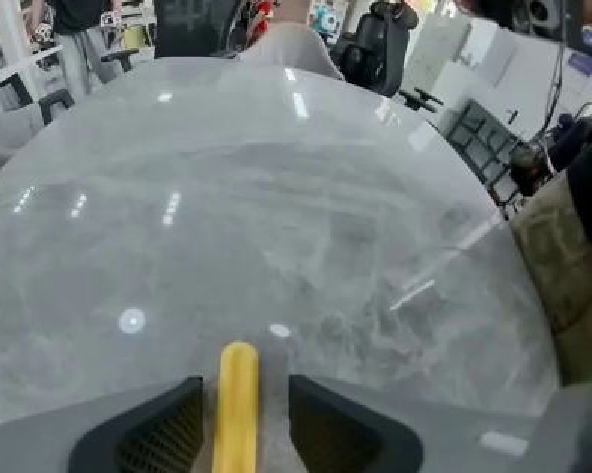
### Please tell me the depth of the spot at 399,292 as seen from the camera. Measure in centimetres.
I'd say 16.3 centimetres.

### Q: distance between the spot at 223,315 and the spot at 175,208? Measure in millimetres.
Close to 89 millimetres.

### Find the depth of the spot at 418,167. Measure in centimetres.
Roughly 30.7 centimetres.

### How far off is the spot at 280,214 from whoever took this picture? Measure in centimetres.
17.6 centimetres.

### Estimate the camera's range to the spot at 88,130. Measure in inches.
Somewhere near 7.3 inches.

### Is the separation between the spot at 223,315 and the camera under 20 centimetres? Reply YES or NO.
YES

